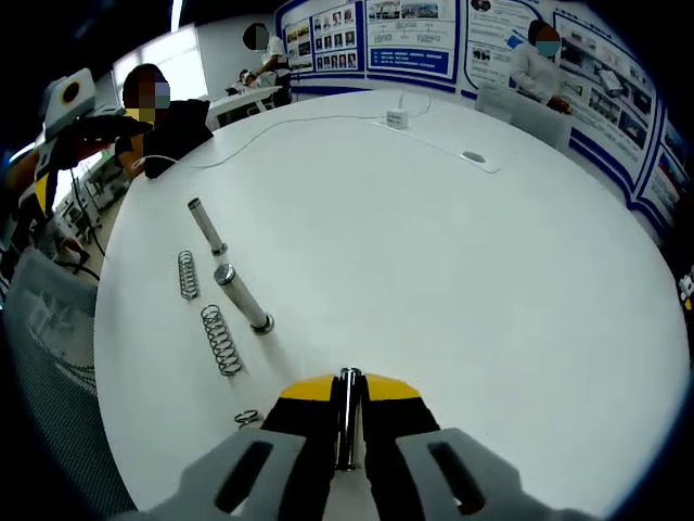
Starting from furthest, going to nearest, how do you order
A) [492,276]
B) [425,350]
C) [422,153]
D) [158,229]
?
[422,153]
[158,229]
[492,276]
[425,350]

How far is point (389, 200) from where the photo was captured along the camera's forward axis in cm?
22.5

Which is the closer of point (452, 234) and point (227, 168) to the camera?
point (452, 234)

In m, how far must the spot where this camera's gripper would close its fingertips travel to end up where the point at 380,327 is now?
0.033

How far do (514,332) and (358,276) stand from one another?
0.124 metres

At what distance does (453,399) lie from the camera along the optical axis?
107mm

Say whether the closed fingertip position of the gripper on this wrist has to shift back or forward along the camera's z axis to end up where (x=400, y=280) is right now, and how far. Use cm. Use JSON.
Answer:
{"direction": "forward", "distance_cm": 3.7}

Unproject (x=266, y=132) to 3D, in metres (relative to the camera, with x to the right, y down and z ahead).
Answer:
(-0.189, -0.303, 0.420)

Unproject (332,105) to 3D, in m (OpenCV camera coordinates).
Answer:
(-0.056, -0.492, 0.563)

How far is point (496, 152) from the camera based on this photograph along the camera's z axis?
0.337 m

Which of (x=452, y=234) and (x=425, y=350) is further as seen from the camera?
(x=452, y=234)

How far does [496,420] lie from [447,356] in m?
0.056

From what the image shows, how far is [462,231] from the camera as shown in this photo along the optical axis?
0.194m

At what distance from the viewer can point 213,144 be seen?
0.434m

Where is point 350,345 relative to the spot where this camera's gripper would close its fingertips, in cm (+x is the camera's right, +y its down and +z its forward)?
(-0.4, -1.5, 0.8)

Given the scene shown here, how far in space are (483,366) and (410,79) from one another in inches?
102.99

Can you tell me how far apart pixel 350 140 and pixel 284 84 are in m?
2.372

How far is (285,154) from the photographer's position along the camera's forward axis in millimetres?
319

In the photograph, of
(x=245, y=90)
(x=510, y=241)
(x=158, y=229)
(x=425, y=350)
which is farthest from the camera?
(x=245, y=90)

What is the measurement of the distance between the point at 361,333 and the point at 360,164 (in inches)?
8.93

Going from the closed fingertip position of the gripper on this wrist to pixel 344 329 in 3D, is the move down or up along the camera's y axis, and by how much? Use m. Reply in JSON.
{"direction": "up", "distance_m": 0.024}

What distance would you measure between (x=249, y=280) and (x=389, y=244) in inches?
4.57

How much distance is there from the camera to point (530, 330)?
12.8 cm

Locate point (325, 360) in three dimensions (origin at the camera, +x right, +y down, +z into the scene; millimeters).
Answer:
(-15, 54, 128)

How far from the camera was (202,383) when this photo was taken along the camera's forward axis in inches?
4.52

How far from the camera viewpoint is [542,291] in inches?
5.78

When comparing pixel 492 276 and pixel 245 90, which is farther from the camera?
pixel 245 90
